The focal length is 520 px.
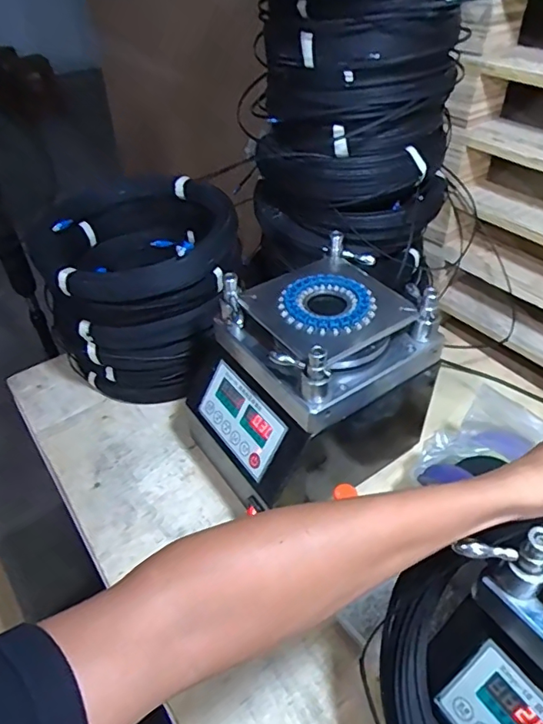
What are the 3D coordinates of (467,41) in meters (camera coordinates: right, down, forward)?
(0.319, -0.524, 0.845)

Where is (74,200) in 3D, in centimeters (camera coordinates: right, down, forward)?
(-34.9, -28.5, 91.7)

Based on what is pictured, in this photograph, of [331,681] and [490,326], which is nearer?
[331,681]

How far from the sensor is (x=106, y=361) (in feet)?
2.744

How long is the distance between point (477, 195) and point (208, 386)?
643 mm

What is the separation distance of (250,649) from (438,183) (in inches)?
34.30

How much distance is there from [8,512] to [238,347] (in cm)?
128.2

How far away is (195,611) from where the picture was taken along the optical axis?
273 mm

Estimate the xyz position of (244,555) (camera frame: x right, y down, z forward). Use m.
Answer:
(-0.015, 0.109, 0.291)

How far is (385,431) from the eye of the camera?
2.594 feet

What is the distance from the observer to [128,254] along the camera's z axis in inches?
39.85

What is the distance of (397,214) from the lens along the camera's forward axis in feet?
2.885

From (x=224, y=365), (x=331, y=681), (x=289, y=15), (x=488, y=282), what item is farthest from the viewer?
(x=488, y=282)

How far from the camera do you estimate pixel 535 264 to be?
40.80 inches

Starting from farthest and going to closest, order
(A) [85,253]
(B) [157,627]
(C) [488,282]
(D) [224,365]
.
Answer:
(C) [488,282], (A) [85,253], (D) [224,365], (B) [157,627]

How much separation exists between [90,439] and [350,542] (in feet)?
2.094

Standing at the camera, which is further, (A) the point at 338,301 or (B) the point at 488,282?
(B) the point at 488,282

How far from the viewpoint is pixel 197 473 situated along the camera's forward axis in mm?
798

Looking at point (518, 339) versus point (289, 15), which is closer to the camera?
point (289, 15)

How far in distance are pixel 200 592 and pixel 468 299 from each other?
1.039m

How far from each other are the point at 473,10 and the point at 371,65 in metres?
0.248

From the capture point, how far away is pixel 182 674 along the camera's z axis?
0.268 meters

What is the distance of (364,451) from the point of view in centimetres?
79.6
